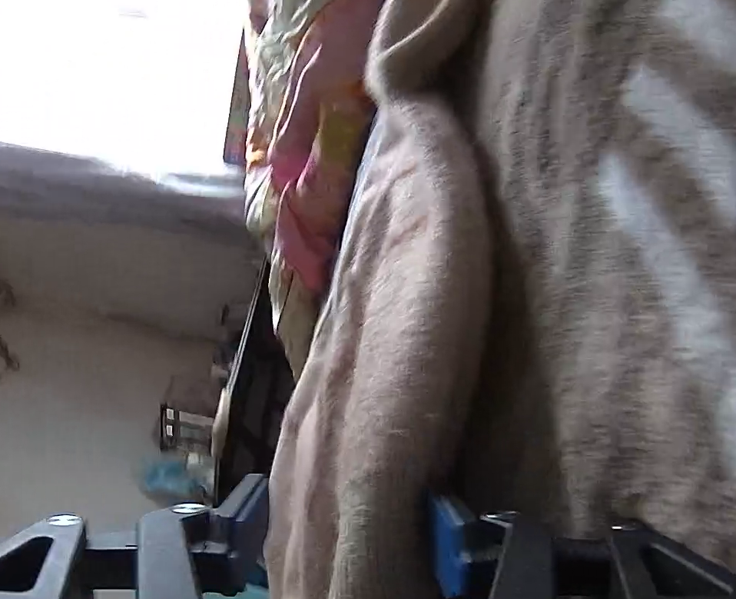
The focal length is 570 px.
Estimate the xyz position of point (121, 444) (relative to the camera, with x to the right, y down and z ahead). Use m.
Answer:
(-1.028, 0.593, 2.178)

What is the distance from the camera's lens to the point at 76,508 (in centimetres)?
191.6

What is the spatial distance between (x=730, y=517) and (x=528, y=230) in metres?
0.114

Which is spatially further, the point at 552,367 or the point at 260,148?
the point at 260,148

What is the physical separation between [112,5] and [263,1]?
1056mm

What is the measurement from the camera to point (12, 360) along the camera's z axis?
231.0 cm

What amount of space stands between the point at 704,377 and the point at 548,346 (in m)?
0.062

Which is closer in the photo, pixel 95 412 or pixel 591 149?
pixel 591 149

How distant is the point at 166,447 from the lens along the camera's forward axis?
6.758 ft

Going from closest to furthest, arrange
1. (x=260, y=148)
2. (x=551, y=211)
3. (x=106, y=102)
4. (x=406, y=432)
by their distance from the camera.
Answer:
(x=406, y=432), (x=551, y=211), (x=260, y=148), (x=106, y=102)

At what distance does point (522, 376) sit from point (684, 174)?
0.257 ft

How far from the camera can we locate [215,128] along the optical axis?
6.705 ft

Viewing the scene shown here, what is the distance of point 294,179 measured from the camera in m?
1.110

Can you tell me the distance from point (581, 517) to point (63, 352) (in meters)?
2.759

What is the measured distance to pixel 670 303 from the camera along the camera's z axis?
0.329 ft

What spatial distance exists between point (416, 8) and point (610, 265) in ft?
0.802

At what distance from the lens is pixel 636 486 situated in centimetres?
9.9

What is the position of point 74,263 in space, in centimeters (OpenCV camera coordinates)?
(-134.8, -19.0, 240.1)

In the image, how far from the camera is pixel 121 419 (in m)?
2.265

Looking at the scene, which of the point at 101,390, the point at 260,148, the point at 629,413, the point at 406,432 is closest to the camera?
the point at 629,413

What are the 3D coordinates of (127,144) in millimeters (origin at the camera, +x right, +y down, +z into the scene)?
(-951, -634, 2090)

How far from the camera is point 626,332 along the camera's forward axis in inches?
4.47

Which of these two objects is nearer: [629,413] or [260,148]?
[629,413]
